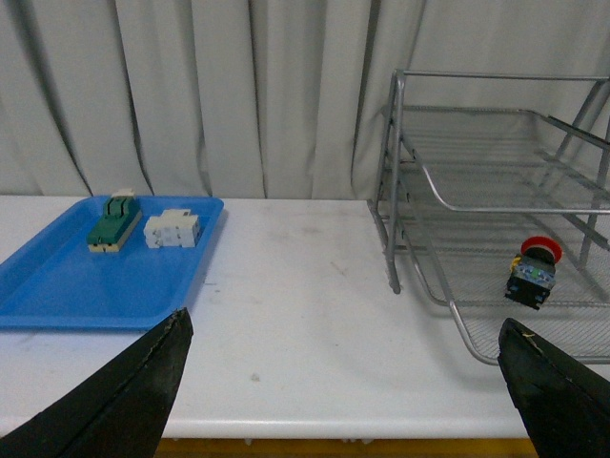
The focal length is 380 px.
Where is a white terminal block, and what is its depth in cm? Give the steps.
Location: (172, 229)
Edge pixels: (144, 229), (199, 228)
Apparent span = √((199 − 144)² + (229 − 228)²) = 55 px
Physical span ≈ 8.5 cm
Distance = focal length × physical span ÷ apparent span = 380 × 8.5 ÷ 55 = 58.7 cm
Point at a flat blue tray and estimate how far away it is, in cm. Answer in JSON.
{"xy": [57, 287], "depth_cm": 52.5}
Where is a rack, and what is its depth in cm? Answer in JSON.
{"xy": [395, 192], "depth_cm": 53.8}
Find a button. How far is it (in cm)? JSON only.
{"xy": [535, 271], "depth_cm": 36.3}
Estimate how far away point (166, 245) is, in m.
0.613
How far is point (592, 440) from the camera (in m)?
0.070
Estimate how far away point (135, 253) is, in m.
0.602
